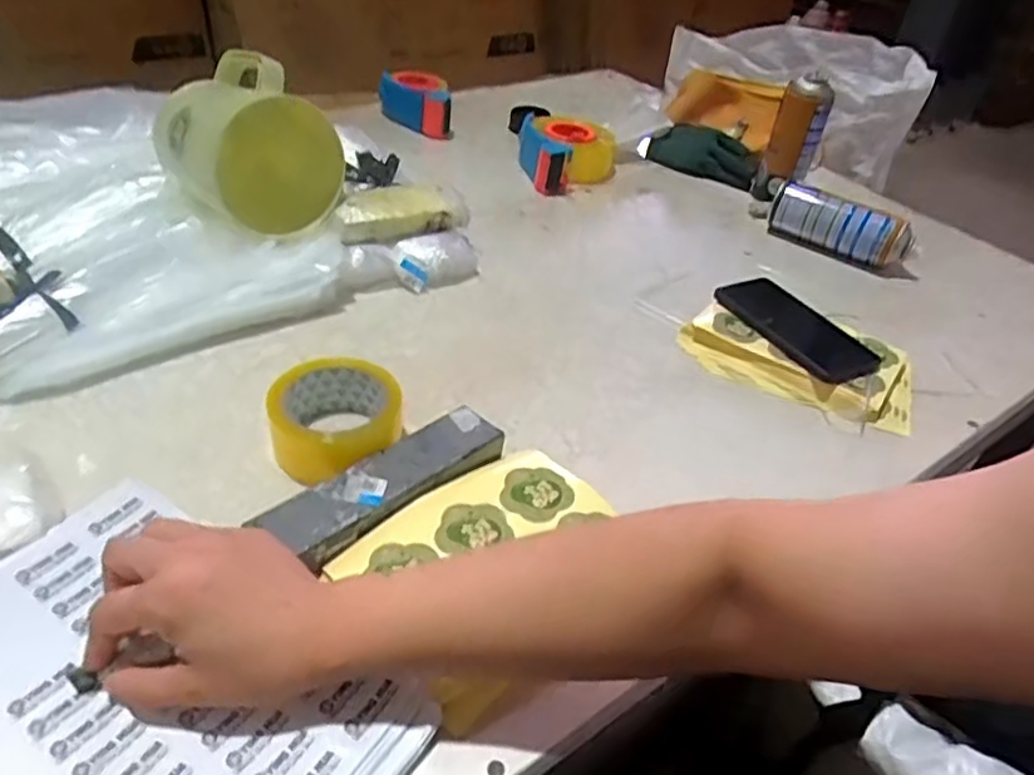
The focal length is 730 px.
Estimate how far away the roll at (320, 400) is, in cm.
57.7
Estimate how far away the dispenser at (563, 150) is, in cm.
108.1
